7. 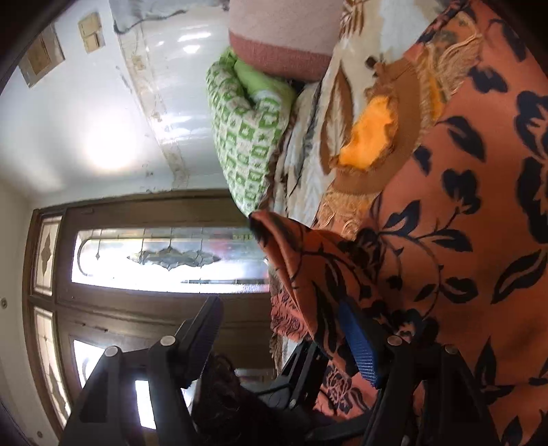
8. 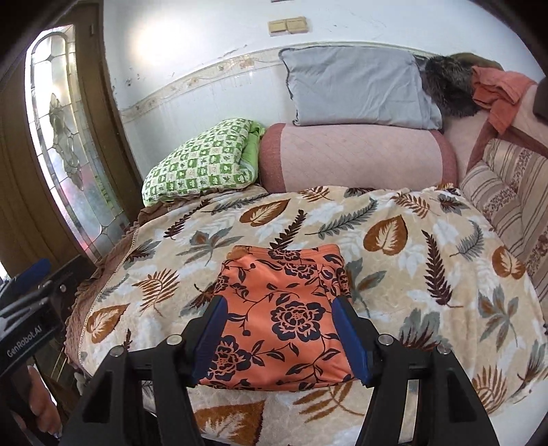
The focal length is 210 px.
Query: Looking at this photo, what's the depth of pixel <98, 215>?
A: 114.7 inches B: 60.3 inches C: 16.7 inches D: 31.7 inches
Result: D
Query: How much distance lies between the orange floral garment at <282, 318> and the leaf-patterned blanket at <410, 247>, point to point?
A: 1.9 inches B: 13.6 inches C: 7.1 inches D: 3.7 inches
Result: B
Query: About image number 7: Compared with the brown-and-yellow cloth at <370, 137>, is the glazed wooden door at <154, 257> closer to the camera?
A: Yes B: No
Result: B
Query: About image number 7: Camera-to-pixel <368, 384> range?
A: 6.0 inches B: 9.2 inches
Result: A
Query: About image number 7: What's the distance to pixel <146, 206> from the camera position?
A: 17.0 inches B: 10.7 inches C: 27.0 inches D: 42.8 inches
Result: D
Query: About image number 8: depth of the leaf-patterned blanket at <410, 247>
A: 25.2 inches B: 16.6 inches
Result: B
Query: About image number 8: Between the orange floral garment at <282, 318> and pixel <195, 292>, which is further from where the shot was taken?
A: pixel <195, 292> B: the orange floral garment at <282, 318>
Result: A
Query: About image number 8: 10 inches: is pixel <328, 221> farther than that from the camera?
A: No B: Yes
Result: B
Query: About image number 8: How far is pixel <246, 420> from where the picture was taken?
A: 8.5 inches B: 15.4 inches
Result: A
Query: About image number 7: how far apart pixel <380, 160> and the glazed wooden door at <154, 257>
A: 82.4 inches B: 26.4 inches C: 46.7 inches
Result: C
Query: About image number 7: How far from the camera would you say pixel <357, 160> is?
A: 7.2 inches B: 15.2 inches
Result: A
